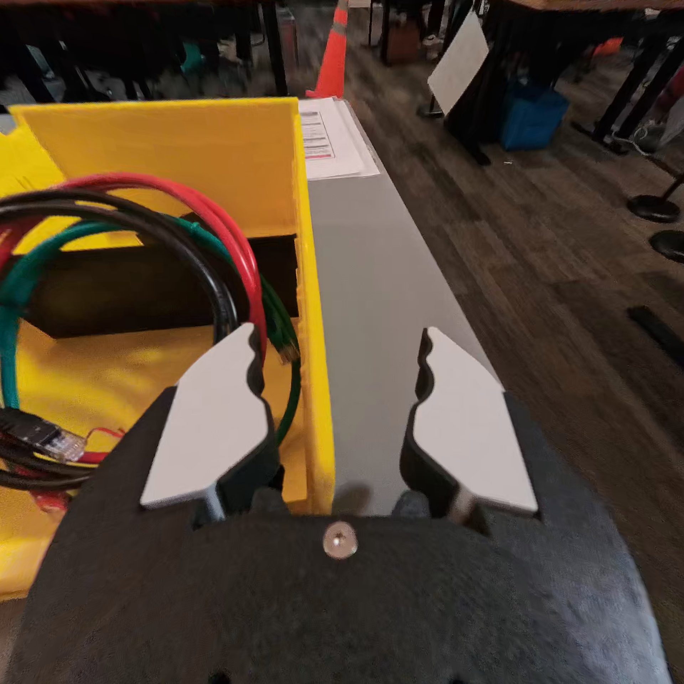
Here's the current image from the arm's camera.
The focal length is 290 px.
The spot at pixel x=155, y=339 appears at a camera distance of 22 cm.
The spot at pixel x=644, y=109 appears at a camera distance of 196 cm.
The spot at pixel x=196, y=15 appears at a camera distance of 118 cm.
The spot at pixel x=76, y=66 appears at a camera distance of 145 cm.
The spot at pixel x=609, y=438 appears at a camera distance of 90 cm.
